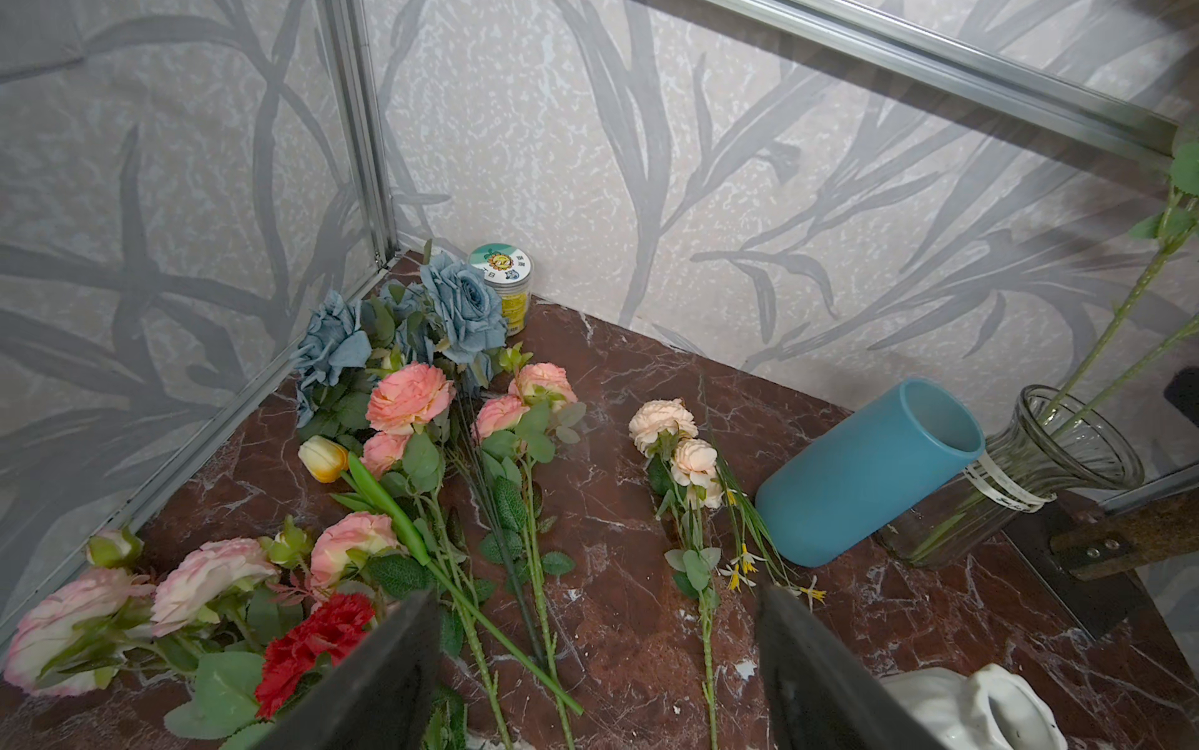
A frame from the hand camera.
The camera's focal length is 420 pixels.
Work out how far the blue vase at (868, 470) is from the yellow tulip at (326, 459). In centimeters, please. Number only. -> 48.0
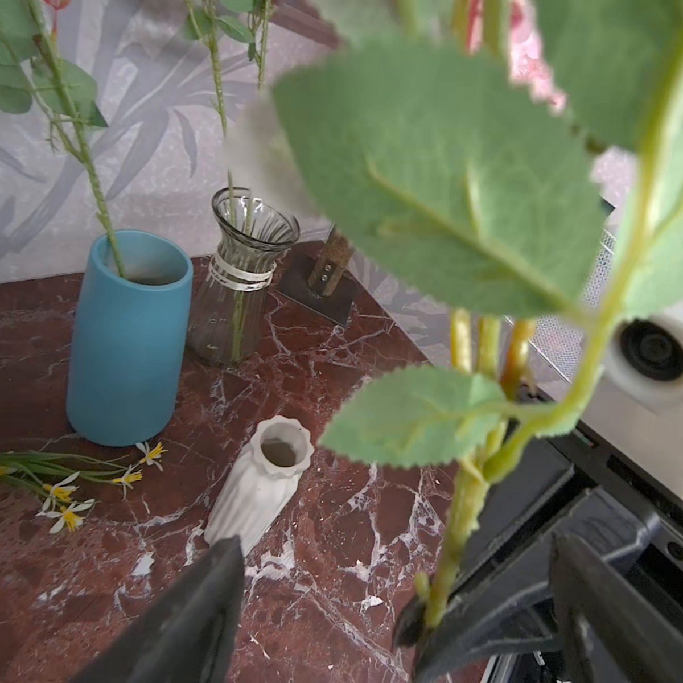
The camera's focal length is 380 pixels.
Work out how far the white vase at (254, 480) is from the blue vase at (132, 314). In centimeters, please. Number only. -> 16.0
